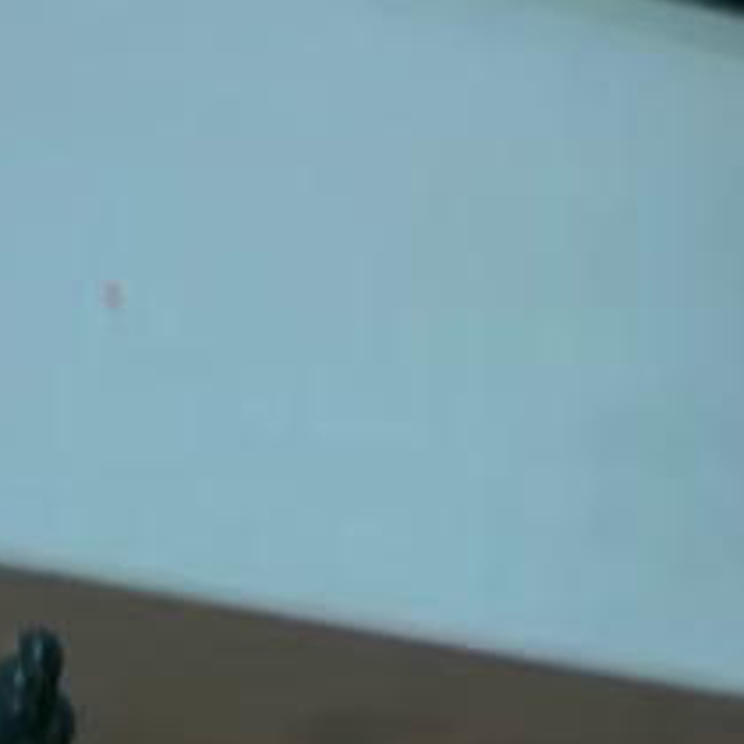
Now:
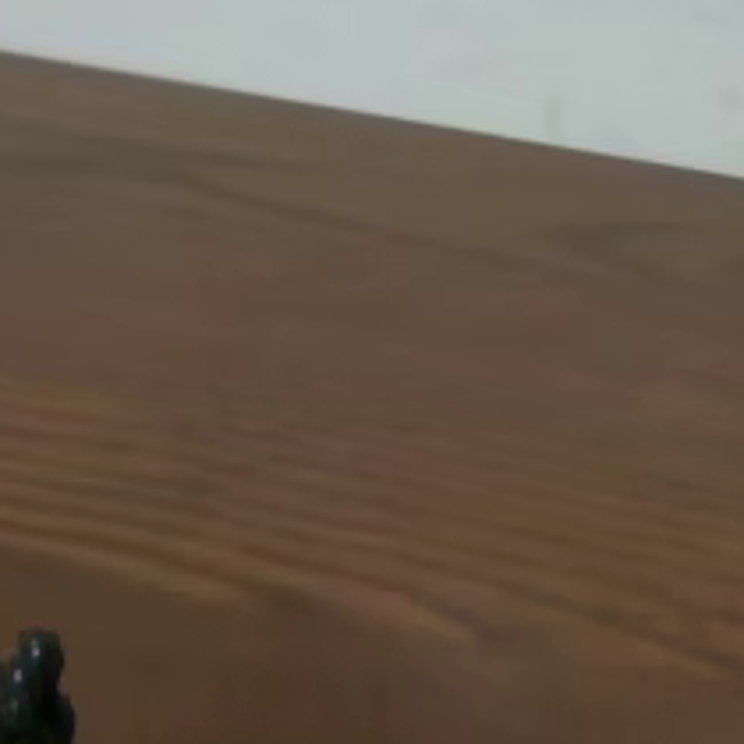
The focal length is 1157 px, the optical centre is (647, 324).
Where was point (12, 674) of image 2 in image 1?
on the gripper
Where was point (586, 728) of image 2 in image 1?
out of view
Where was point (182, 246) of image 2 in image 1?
out of view
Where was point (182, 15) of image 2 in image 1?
out of view
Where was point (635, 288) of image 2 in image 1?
out of view
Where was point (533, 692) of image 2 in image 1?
out of view
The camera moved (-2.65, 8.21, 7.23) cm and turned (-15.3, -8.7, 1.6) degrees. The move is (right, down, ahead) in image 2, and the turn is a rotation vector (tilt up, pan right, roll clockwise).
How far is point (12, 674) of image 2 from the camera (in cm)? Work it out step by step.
In image 1: it moves with the camera, so can't triangulate
Estimated depth ≈ 8.8 cm
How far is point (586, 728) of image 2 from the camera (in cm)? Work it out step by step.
In image 1: out of view, so can't triangulate
Estimated depth ≈ 30.2 cm
